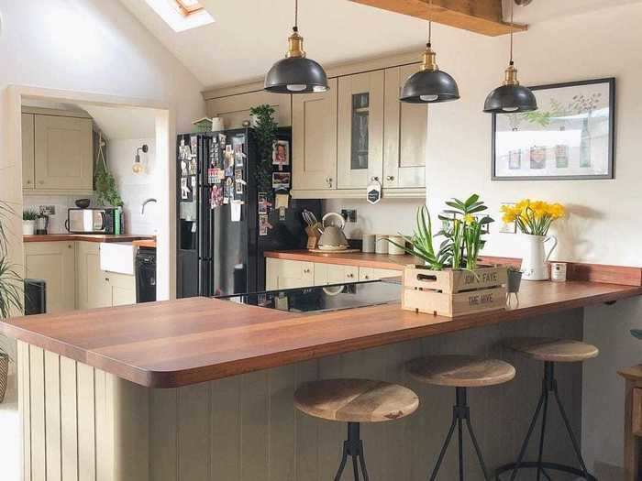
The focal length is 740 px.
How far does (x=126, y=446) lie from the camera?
1995mm

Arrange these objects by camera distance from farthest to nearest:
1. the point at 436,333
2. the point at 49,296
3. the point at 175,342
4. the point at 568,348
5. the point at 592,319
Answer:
the point at 49,296, the point at 592,319, the point at 568,348, the point at 436,333, the point at 175,342

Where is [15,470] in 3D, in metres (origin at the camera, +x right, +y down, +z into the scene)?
(-1.54, 1.16, 3.72)

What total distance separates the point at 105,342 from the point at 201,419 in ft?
1.22

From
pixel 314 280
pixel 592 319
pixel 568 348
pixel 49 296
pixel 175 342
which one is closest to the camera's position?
pixel 175 342

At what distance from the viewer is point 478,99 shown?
159 inches

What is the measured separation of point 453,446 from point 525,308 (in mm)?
714

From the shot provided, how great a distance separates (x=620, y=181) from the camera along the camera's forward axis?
351 cm

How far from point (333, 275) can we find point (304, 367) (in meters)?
2.61

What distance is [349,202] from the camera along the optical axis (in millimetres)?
5715

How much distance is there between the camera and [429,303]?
2629mm

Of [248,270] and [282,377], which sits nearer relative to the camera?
[282,377]

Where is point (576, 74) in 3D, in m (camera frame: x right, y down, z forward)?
(1.26, -0.82, 3.64)

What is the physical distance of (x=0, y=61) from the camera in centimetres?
509

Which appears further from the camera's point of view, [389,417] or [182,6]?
[182,6]

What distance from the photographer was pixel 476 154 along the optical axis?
406 cm

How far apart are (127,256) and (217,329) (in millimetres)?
4612

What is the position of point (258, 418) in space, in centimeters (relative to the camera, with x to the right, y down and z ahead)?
(-20, 56, 233)

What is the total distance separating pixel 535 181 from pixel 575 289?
714 millimetres

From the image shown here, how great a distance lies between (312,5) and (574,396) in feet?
9.62

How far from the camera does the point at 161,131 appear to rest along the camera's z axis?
6172 millimetres

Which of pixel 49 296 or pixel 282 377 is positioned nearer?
pixel 282 377

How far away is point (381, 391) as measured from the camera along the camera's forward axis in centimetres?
231
